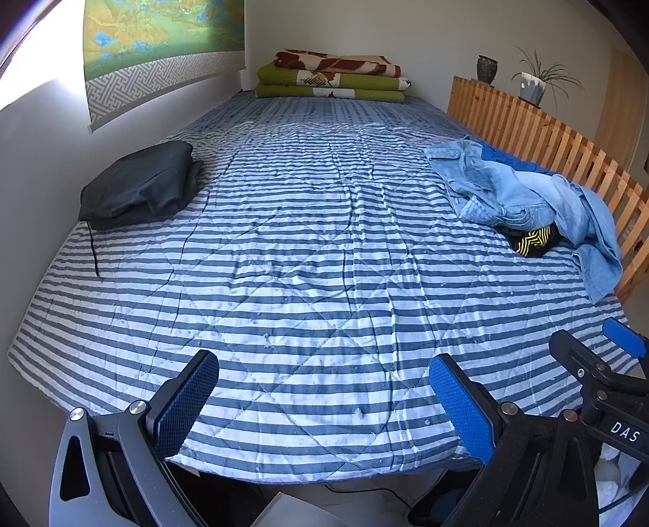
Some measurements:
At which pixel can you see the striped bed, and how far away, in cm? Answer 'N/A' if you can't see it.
x=306, y=252, 36 centimeters
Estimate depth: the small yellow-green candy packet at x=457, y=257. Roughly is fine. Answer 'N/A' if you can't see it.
N/A
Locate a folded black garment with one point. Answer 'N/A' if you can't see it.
x=140, y=184
